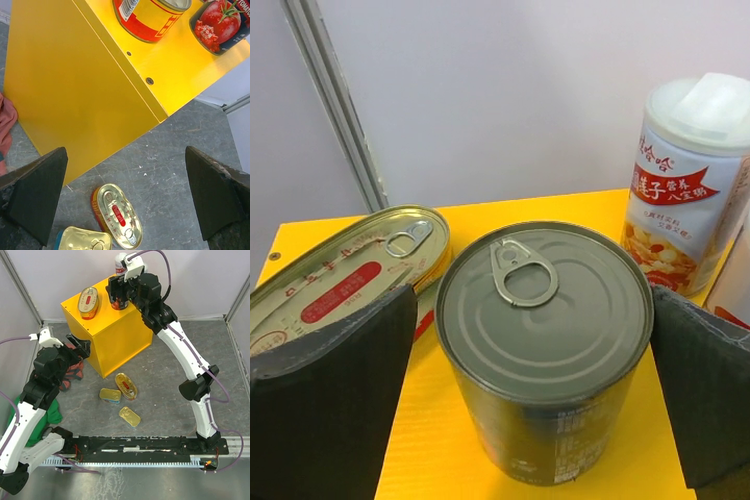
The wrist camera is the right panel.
Operator: How far does the oval gold tin seen at (326,282) sit from the gripper fingertips?
A) 29 centimetres
B) 14 centimetres
Robot: B
